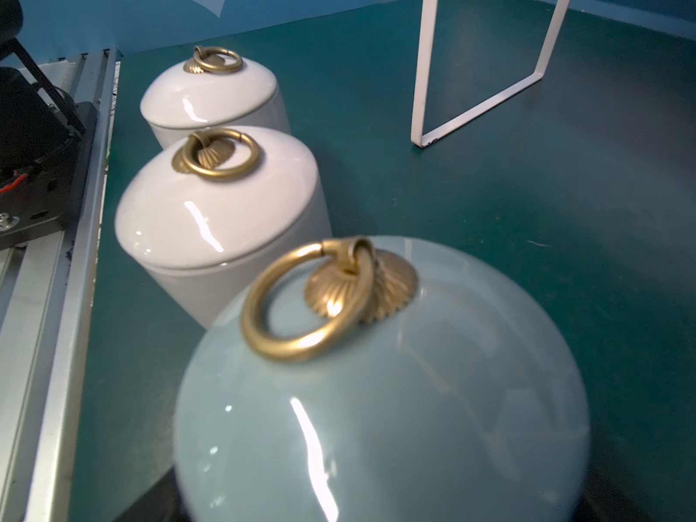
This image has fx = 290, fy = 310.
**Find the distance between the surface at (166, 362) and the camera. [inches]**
I'd estimate 6.4 in.

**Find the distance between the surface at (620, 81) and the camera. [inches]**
I'd estimate 12.5 in.

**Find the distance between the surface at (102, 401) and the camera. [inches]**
I'd estimate 6.1 in.

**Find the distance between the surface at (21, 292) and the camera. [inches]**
I'd estimate 7.8 in.

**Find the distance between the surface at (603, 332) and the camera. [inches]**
I'd estimate 5.9 in.

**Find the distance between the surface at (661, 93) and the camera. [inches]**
I'd estimate 11.6 in.

